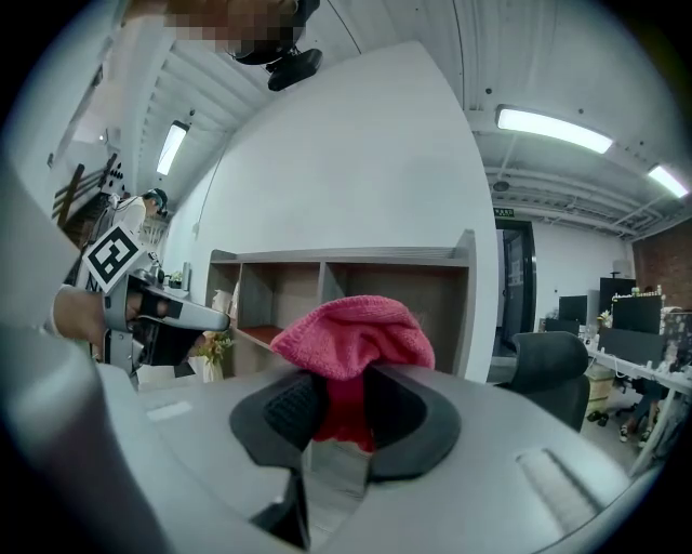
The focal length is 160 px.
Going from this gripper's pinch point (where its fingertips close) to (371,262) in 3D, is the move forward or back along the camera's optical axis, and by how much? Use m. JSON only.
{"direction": "forward", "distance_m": 0.166}

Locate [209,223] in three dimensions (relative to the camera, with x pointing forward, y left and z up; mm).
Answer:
(1011, 1053, 406)

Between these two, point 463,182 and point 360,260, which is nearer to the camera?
point 360,260

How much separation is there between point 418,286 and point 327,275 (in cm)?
20.6

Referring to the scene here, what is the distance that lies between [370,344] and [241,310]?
499mm

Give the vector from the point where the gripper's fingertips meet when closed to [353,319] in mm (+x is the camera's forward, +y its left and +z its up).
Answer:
(-22, -11, 30)

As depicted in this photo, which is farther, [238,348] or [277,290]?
[238,348]

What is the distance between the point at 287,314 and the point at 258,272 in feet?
0.55

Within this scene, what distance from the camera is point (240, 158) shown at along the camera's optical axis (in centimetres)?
94.5

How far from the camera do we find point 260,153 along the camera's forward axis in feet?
2.62

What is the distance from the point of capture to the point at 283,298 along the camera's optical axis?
0.53 m

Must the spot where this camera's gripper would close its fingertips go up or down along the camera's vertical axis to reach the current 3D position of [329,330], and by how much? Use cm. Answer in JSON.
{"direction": "up", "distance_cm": 2.4}

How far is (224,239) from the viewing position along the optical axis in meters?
0.82

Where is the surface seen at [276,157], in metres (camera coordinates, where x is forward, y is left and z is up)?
(0.694, 0.358, 0.610)

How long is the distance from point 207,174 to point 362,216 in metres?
2.27

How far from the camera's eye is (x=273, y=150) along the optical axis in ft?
2.38

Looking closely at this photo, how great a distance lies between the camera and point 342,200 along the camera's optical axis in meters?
0.47

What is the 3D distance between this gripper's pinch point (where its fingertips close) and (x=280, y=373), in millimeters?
40

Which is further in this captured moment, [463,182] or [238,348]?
[238,348]

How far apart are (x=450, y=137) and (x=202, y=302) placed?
59.15 inches

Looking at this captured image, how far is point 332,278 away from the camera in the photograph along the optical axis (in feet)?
1.11

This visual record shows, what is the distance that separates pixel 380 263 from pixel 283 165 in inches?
28.02

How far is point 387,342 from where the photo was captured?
0.286ft

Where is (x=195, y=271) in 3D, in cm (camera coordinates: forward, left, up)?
(104.9, 122.4, 4.2)

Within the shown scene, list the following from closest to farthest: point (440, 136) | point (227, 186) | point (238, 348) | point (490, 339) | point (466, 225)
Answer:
1. point (490, 339)
2. point (466, 225)
3. point (440, 136)
4. point (238, 348)
5. point (227, 186)

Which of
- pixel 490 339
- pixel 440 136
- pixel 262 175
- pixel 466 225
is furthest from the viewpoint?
pixel 262 175

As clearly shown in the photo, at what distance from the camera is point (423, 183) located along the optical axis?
0.37 m
